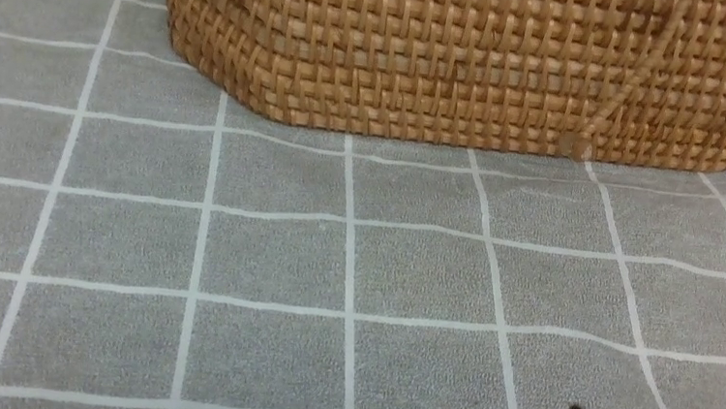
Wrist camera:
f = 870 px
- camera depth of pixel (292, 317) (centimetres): 26
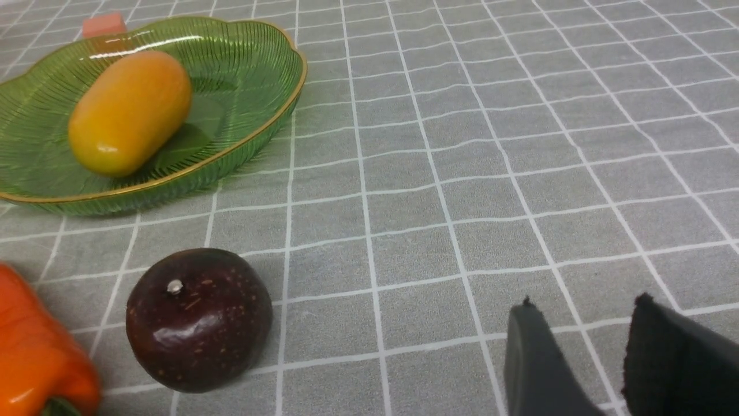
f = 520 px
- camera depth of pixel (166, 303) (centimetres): 22
